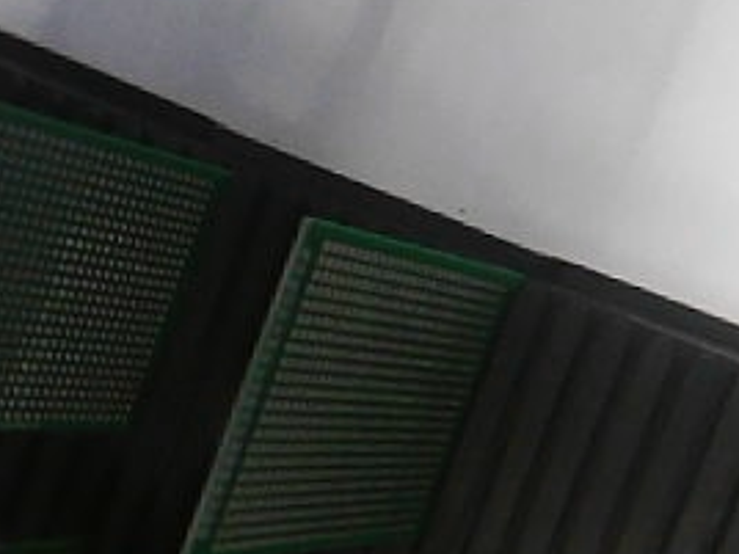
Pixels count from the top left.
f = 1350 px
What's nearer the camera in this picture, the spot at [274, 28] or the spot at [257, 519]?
The spot at [257, 519]
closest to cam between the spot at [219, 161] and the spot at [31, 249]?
The spot at [31, 249]
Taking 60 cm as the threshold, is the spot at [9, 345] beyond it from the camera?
No
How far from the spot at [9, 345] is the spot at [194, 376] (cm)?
Approximately 4.6 cm
